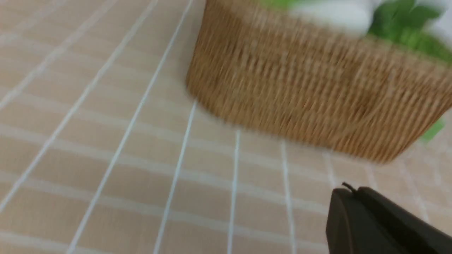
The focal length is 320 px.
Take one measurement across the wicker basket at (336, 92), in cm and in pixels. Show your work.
Real size ~ 23.6 cm
Edge pixels: (195, 47), (437, 120)
Size in the image = sqrt((437 - 195)**2 + (120 - 47)**2) = 253 px
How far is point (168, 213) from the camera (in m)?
0.219
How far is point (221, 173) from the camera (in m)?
0.263
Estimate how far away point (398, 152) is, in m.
0.328
